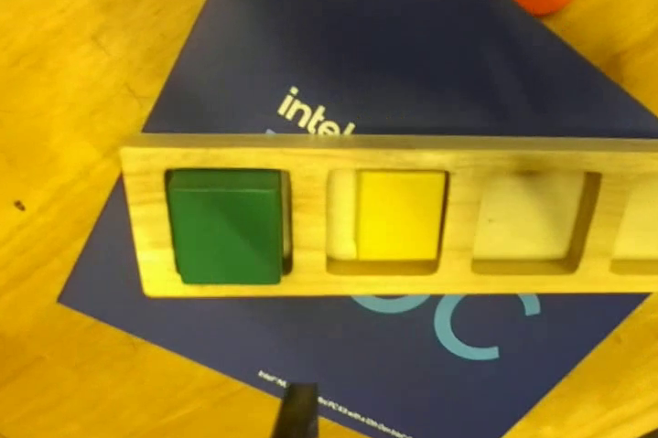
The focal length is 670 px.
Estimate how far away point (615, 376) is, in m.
0.451
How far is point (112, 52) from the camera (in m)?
0.311
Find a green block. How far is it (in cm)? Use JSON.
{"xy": [226, 228], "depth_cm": 20.6}
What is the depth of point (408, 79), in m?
0.210
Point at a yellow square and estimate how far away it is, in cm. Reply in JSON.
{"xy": [403, 217], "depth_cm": 22.3}
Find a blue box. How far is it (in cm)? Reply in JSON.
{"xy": [389, 69], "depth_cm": 20.7}
